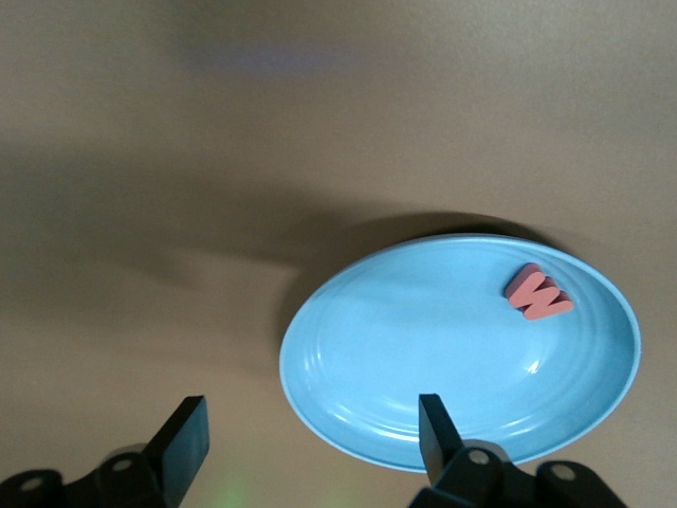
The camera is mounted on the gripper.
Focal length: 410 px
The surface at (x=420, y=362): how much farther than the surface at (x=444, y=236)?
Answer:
Approx. 7.5 centimeters
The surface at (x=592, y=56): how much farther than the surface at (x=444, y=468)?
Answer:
Approx. 4.7 centimeters
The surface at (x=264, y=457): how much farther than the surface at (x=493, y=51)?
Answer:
Approx. 17.8 centimeters
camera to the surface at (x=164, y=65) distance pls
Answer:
Approx. 17.2 centimeters
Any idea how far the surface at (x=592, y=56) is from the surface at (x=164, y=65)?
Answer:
Approx. 17.4 centimeters
